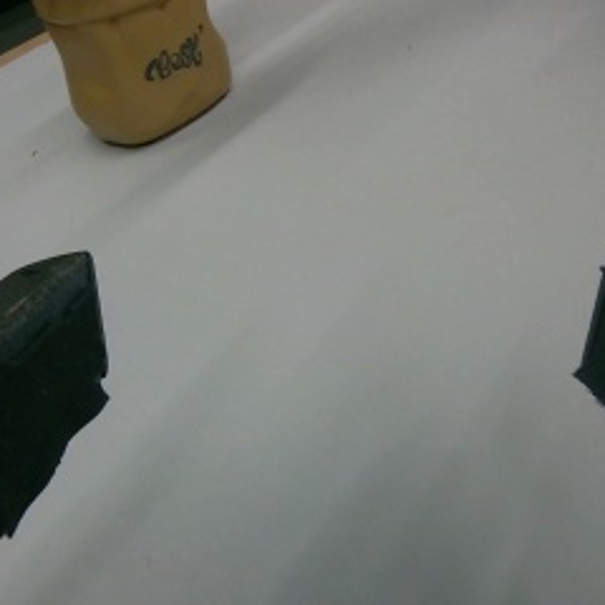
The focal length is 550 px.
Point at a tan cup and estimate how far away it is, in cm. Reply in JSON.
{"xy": [142, 49], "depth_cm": 24.5}
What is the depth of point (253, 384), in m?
0.163
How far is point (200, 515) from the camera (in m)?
0.137
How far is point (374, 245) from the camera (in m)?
0.194
